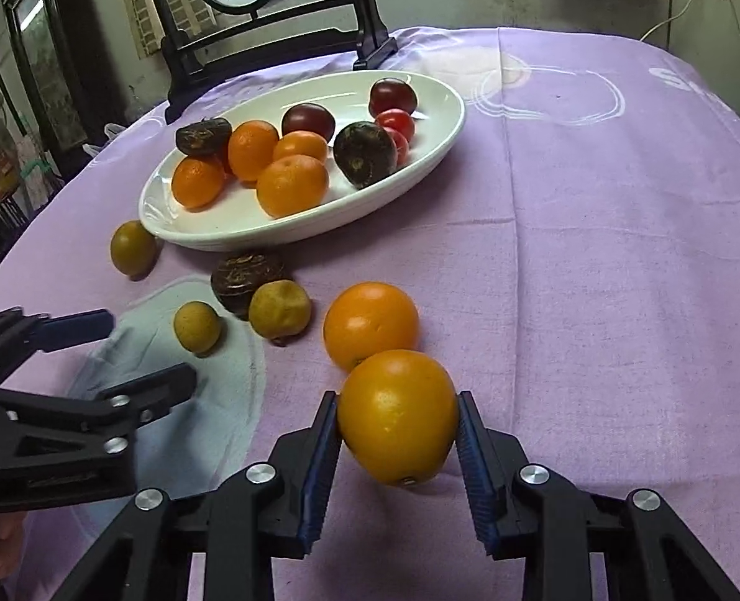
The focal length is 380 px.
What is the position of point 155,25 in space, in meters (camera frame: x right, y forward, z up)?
(-0.681, 0.811, 0.842)

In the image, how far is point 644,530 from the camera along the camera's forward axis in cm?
4.8

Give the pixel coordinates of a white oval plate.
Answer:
(441, 131)

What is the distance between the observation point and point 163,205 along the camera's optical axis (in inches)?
10.40

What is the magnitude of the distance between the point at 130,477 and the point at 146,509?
0.166ft

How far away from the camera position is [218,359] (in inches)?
7.15

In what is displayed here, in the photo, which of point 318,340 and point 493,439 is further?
point 318,340

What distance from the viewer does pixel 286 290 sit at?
170 millimetres

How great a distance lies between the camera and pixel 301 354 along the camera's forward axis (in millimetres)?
171

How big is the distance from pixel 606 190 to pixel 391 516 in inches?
8.32

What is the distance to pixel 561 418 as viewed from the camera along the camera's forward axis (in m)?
0.12

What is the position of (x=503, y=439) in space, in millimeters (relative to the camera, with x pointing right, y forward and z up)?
(33, 88, -35)

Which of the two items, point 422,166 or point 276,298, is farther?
point 422,166

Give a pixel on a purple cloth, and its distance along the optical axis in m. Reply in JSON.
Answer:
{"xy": [646, 287], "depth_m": 0.146}

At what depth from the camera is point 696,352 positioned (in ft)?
0.39

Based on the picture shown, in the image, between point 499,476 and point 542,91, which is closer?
point 499,476

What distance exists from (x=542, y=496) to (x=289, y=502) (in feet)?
0.17

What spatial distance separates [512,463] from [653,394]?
0.278 feet

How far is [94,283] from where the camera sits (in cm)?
26.0
